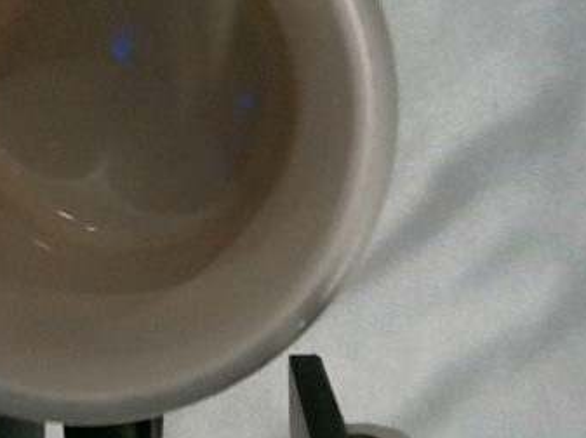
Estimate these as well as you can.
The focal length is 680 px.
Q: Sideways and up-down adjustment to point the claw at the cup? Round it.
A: Left by 2 cm / up by 8 cm.
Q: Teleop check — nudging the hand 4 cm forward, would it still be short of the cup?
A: Nope.
